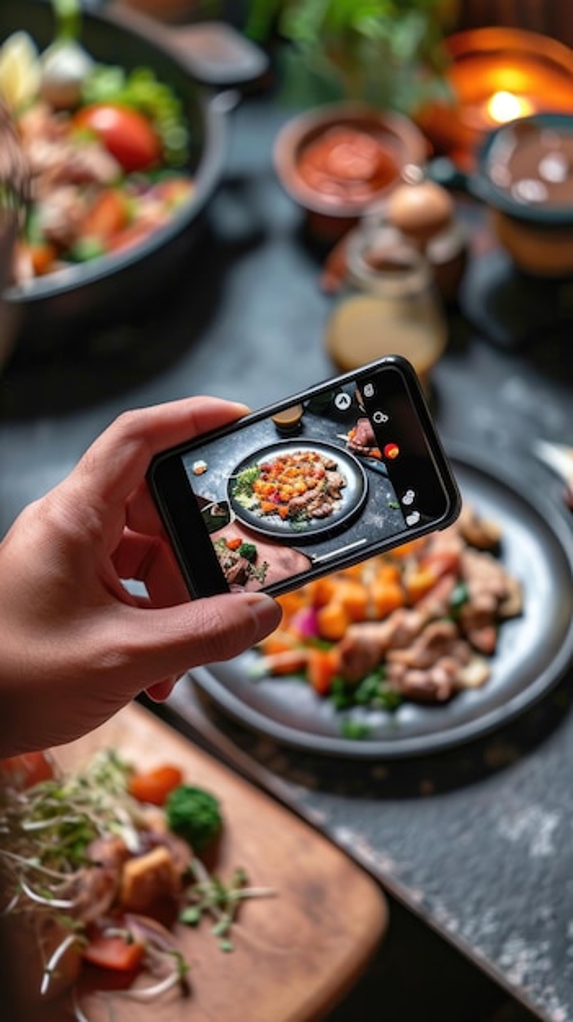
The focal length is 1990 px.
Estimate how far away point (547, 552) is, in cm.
123.9
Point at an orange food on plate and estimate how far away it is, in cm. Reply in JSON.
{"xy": [402, 622], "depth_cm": 120.1}
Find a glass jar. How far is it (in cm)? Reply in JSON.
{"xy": [386, 306], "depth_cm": 133.0}
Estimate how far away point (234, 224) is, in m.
1.533
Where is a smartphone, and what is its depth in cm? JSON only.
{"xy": [307, 484], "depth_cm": 93.3}
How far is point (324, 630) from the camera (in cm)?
121.0
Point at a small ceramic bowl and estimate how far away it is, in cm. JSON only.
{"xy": [345, 162], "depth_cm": 149.2}
